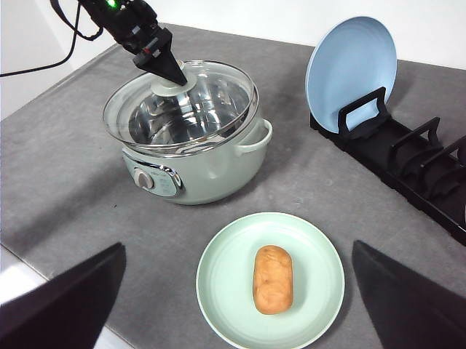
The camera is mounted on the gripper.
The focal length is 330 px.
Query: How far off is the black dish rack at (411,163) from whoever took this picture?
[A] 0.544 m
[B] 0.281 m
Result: A
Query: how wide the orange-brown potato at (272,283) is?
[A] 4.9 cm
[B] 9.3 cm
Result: A
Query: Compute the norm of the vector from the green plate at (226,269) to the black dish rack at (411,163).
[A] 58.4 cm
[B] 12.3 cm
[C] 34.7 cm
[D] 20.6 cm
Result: C
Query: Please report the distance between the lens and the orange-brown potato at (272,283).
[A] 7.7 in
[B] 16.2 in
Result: B
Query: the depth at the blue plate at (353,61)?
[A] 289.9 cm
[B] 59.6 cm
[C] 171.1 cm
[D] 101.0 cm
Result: B
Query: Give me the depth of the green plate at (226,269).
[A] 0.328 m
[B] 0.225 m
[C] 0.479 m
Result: C
